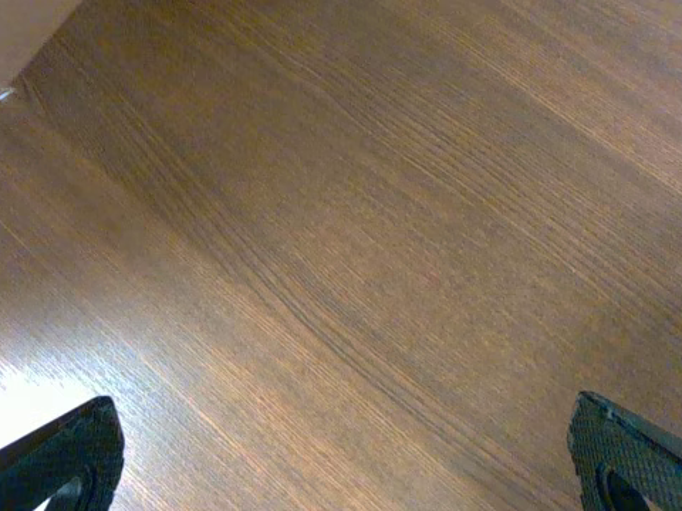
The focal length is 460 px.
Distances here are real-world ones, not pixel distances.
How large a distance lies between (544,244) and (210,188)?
0.283 m

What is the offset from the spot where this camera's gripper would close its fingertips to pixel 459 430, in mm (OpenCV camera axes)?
(89, 99, 252)

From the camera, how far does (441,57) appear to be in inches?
15.75

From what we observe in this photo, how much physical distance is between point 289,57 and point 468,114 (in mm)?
169

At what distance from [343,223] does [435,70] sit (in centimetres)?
15.7

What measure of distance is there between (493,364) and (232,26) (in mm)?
379

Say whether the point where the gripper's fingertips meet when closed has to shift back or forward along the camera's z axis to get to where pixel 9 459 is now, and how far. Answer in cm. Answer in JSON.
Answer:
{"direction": "back", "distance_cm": 2.7}

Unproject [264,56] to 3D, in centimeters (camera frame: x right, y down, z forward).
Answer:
(-6.9, -18.2, 42.2)

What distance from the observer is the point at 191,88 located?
1.396 feet

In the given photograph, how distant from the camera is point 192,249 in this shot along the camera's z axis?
398mm

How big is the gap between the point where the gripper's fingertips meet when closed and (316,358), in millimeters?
280

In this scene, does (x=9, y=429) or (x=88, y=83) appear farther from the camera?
(x=88, y=83)

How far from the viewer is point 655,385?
13.19 inches

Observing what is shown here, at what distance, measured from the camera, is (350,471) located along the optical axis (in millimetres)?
352

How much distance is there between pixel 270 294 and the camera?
15.09 inches

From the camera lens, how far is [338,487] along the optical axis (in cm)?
35.1

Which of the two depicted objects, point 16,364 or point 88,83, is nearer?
point 16,364

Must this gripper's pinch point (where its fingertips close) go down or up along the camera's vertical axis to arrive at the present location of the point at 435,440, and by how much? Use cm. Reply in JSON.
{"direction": "down", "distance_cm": 10.7}

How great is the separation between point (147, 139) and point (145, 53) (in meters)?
0.088

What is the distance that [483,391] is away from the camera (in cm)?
35.0

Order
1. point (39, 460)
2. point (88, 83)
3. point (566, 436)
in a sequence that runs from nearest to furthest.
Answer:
point (39, 460) → point (566, 436) → point (88, 83)

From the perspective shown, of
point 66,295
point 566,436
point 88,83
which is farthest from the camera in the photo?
point 88,83

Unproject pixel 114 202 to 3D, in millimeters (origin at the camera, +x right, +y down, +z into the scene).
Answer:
(-203, -48, 415)

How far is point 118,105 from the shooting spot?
1.417 ft

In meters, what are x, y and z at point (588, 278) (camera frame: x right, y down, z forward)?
(0.193, 0.018, 0.354)

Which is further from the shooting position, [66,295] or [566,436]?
[66,295]

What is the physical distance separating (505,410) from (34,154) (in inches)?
18.56
